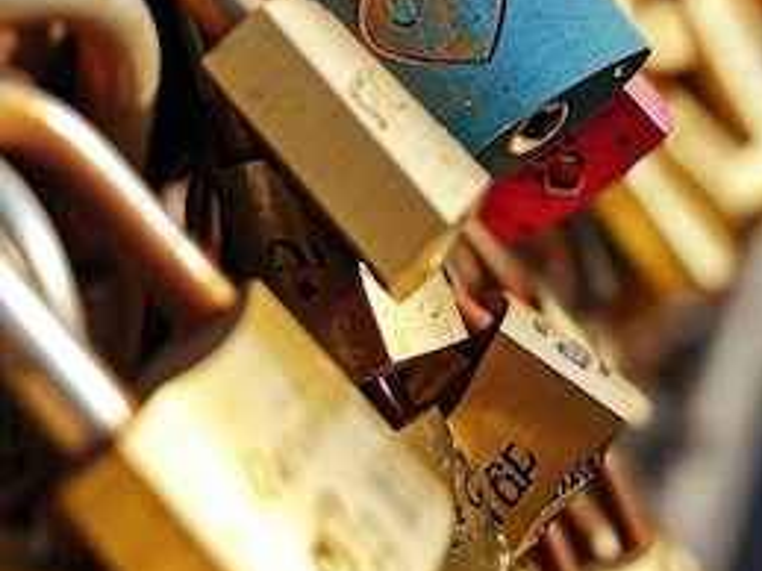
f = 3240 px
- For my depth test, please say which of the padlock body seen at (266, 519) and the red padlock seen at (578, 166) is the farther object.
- The red padlock.
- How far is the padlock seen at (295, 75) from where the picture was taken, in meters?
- Estimated at 0.368 meters.
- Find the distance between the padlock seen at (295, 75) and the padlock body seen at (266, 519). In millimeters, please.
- ~59 millimeters
